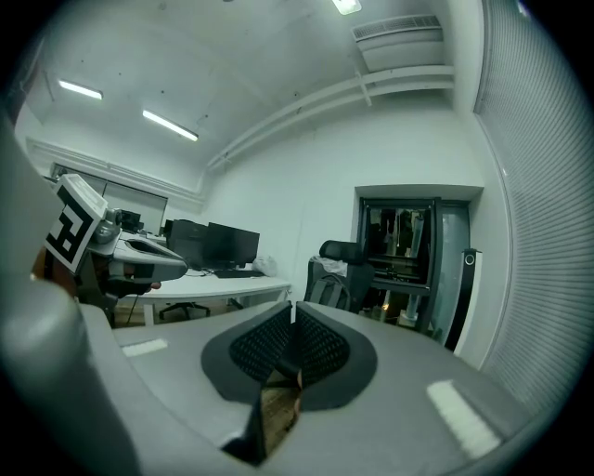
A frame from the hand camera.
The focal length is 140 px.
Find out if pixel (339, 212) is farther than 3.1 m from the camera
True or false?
false
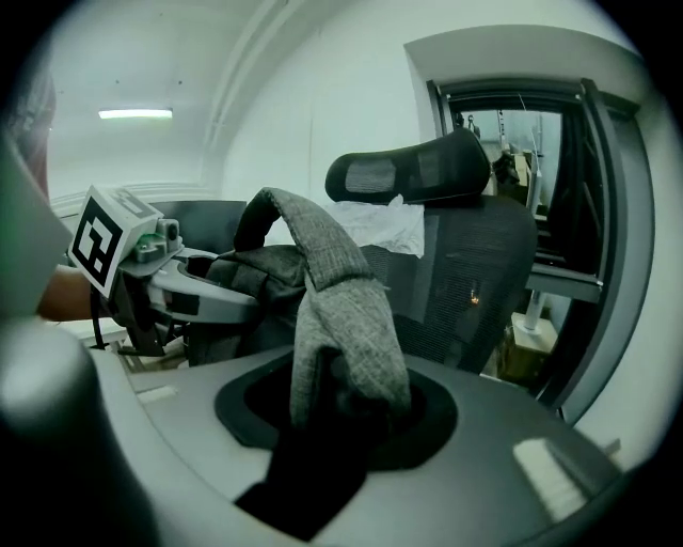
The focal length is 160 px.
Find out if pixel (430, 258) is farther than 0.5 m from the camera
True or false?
false
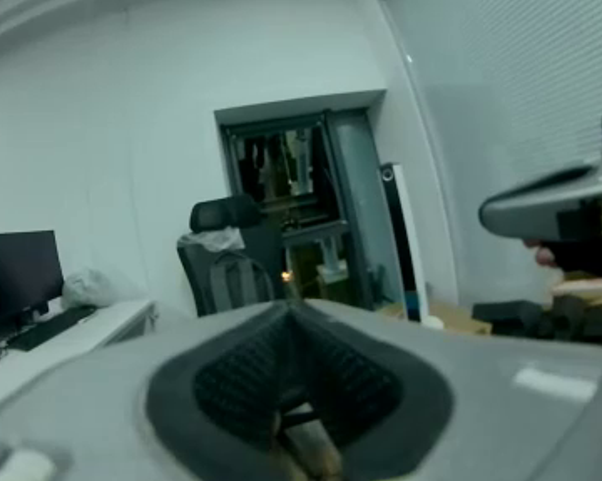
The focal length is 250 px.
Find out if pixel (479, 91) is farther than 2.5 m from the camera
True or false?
false
